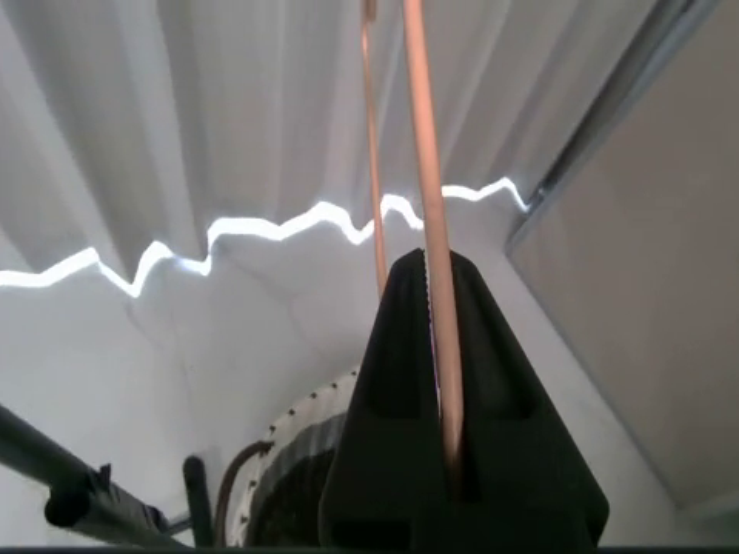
- closer to viewer the point at 113,25 vs the point at 65,414: The point at 113,25.
- the point at 593,270 depth (from camera): 121.0cm.
- proximity winner the point at 559,357 vs the point at 695,91: The point at 695,91.
- line length the point at 113,25 to the point at 695,91: 102.3cm.
- straight-line distance the point at 319,250 to the point at 137,317: 46.9cm.
